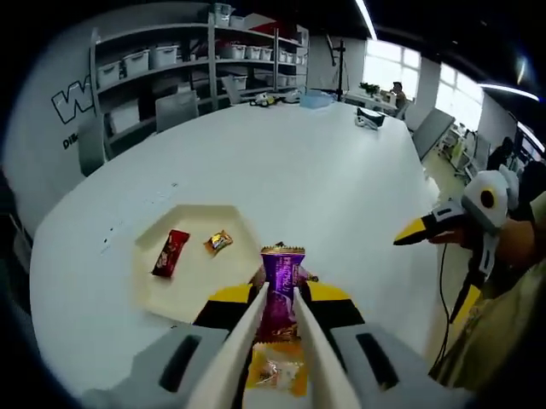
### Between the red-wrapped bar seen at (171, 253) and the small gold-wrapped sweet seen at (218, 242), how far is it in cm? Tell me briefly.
My estimate is 8.0 cm.

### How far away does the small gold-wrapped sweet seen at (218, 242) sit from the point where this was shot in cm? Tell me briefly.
Somewhere near 26.0 cm.

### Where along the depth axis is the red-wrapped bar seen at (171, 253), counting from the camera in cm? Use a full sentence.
The camera is 23.5 cm from the red-wrapped bar seen at (171, 253).

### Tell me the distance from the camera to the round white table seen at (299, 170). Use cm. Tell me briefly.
That's 44.8 cm.

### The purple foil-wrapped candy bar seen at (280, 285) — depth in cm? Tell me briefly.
Around 13.7 cm.

